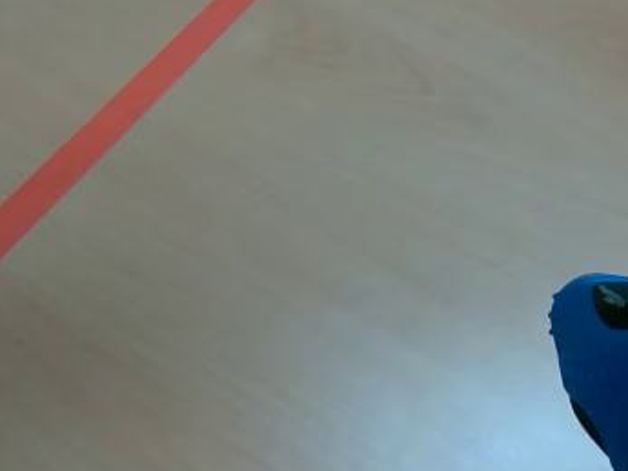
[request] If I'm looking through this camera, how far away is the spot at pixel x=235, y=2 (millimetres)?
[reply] The depth is 442 mm.
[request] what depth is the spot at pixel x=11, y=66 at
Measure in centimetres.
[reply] The depth is 40 cm.
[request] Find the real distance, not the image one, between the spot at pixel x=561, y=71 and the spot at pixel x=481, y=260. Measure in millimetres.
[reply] That's roughly 153 mm.
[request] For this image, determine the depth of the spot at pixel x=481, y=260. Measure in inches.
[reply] The camera is 14 in from the spot at pixel x=481, y=260.
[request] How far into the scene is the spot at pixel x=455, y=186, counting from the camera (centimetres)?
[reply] Its depth is about 38 cm.
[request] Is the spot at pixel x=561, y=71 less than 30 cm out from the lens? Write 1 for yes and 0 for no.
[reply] 0
